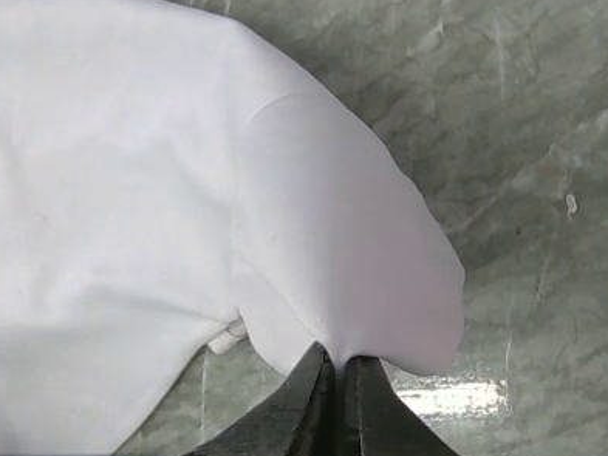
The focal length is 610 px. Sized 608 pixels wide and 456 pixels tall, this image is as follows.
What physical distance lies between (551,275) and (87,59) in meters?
0.23

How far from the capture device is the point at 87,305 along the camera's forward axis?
323 mm

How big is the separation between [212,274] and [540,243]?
144 mm

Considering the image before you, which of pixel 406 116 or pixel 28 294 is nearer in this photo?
pixel 406 116

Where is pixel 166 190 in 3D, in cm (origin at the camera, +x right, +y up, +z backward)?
(-6.3, 1.7, -29.1)

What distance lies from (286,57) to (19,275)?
7.81 inches

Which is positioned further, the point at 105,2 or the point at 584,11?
the point at 105,2

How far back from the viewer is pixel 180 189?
28.7 centimetres

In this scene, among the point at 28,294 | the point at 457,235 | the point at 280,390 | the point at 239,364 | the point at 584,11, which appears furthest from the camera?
the point at 28,294

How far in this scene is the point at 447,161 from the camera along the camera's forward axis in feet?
0.78

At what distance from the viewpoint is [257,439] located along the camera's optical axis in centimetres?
8.4

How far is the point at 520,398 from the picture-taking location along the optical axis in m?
0.23

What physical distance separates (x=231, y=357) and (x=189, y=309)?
0.101 ft

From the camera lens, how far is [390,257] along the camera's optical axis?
0.16m

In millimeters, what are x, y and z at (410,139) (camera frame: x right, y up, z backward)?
(43, 35, -245)

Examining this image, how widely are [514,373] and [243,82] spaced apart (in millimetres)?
159

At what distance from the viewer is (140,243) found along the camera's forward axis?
0.991 ft

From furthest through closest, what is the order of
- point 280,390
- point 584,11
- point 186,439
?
point 186,439 > point 584,11 > point 280,390

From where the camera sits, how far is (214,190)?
27.6 cm

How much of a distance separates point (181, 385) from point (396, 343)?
7.56 inches

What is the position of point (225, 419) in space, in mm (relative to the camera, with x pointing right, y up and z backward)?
(-39, -96, -301)

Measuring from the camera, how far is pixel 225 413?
301mm

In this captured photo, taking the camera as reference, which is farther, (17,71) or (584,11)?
(17,71)
